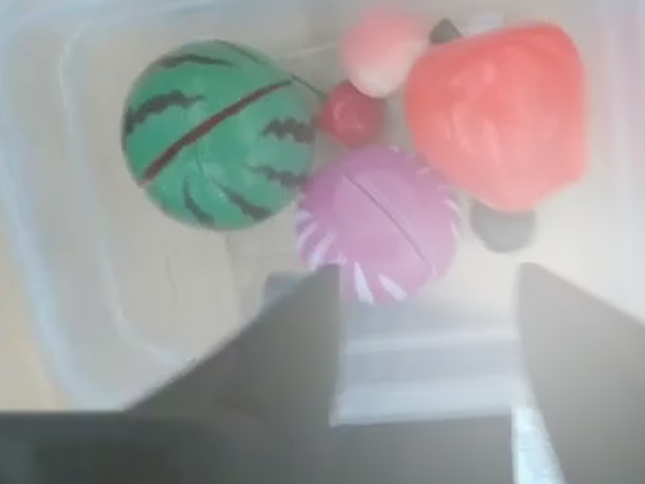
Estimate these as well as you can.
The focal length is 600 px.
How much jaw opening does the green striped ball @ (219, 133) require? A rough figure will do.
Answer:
2 inches
